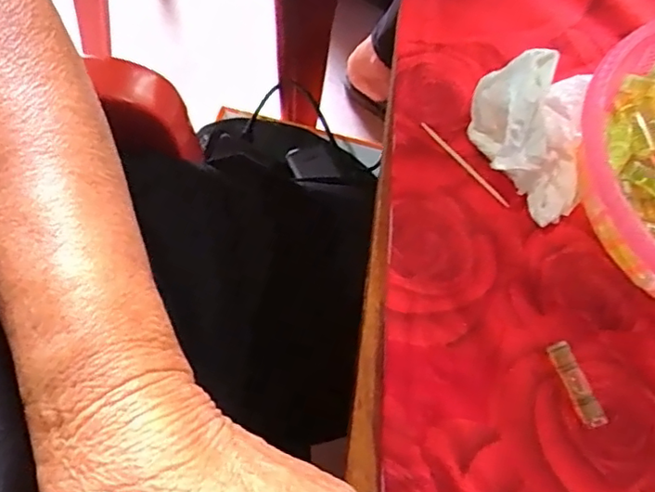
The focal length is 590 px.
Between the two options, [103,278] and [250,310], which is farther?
[250,310]

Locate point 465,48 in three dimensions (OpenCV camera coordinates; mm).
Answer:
(80, -115, 342)

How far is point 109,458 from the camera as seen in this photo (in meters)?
0.153

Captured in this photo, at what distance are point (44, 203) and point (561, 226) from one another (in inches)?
9.61

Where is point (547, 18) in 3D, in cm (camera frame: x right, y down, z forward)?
(13.4, -13.9, 35.7)

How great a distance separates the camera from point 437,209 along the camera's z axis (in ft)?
0.997

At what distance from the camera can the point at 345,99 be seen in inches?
36.47

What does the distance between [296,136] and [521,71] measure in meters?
0.471

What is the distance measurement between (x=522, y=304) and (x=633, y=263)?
5.5 centimetres

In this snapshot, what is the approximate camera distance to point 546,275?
29.4 cm

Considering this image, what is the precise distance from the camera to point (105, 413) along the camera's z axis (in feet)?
0.522

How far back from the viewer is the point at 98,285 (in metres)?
0.175

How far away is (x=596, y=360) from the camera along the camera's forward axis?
28.2 centimetres

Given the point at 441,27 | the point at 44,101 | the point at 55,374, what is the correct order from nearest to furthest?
the point at 55,374 → the point at 44,101 → the point at 441,27

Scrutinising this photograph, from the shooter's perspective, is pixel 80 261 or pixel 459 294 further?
pixel 459 294

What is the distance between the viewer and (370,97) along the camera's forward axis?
0.888m

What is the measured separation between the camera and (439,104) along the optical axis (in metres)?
0.324

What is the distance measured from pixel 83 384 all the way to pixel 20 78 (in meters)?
0.108

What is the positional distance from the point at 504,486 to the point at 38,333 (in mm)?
202

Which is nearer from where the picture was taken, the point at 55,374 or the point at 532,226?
the point at 55,374

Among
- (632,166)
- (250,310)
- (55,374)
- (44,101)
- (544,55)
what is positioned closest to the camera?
(55,374)

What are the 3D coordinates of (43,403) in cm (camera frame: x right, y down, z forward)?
(-7.8, 4.3, 16.0)
